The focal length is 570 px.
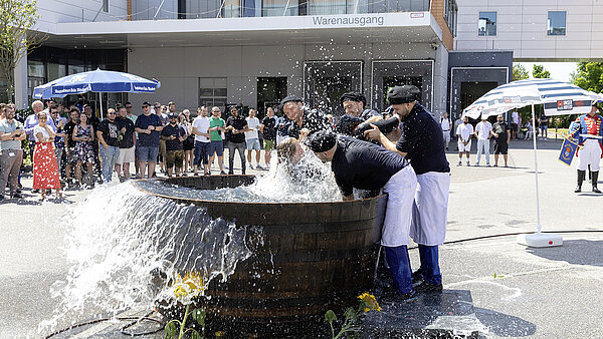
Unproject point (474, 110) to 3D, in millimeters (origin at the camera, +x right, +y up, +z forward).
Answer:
(2674, 907, 8773)

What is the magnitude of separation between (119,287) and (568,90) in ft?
20.2

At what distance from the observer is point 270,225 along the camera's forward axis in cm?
394

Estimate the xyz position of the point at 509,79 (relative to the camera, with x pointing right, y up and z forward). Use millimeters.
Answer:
(12931, 5604, 35438)

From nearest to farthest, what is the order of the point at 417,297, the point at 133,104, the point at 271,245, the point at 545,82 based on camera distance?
the point at 271,245
the point at 417,297
the point at 545,82
the point at 133,104

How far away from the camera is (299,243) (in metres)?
4.00

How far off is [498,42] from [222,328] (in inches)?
1746

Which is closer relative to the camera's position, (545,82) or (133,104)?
(545,82)

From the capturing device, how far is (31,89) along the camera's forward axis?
31828 millimetres

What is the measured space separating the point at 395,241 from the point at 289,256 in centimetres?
108

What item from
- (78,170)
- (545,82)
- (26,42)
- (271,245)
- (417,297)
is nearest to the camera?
(271,245)

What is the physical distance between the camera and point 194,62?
113ft

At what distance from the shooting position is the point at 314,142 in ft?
14.8

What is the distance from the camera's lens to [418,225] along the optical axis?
5.24m

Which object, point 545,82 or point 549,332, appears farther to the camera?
point 545,82

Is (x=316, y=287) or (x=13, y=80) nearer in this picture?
(x=316, y=287)

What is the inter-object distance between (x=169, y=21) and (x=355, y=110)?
81.0 feet

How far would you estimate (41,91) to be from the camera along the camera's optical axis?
17.0m

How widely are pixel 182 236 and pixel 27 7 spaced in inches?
883

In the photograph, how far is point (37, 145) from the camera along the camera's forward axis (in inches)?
450

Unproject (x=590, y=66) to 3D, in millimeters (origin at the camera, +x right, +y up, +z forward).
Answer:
(26782, 9548, 52719)

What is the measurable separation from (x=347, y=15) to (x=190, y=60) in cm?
1206

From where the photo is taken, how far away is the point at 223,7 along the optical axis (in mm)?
28969
